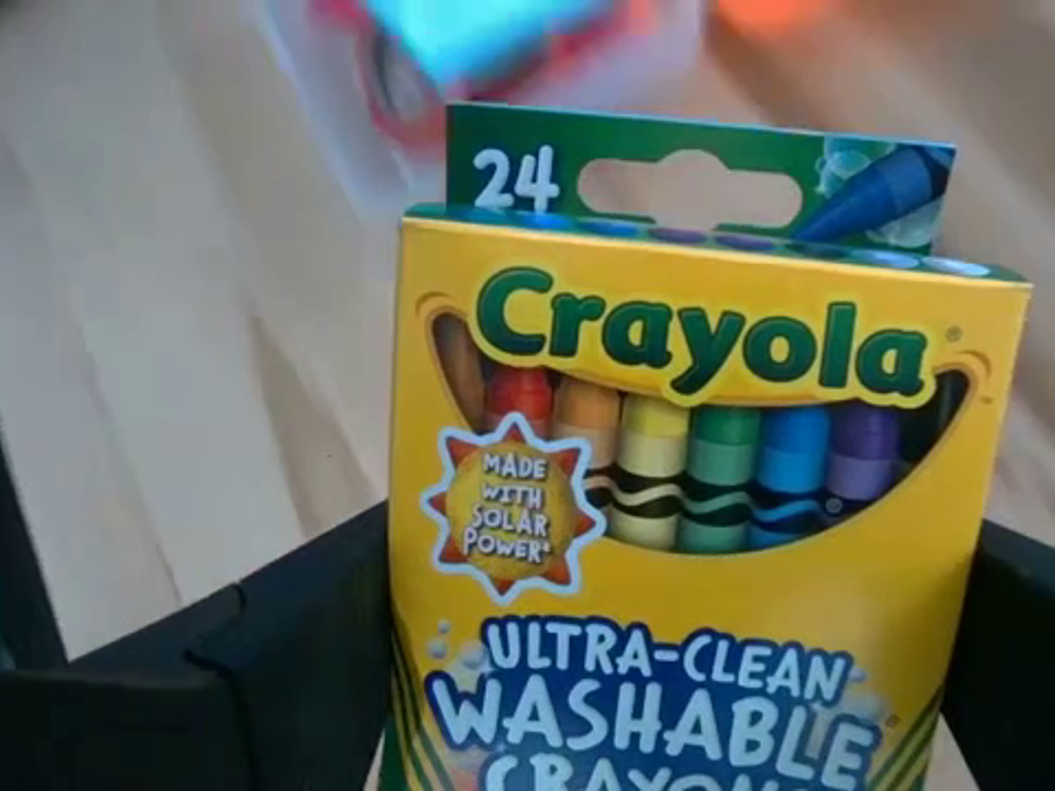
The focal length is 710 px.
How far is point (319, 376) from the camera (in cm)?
25.6
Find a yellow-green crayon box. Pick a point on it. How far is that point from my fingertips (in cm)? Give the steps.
Where the fingertips would meet: at (658, 519), depth ≈ 10.9 cm
Yellow-green crayon box: at (702, 403), depth ≈ 7.6 cm
Ahead = object depth − fingertip depth = 7.6 − 10.9 = -3.3 cm
Right of the fingertips ≈ 0.1 cm
Down from the fingertips ≈ -1.8 cm
Total distance = √(ahead² + right² + down²) = √((-3.3)² + 0.1² + (-1.8)²) = 3.8 cm
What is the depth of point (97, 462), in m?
0.273
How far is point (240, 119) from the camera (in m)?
0.296
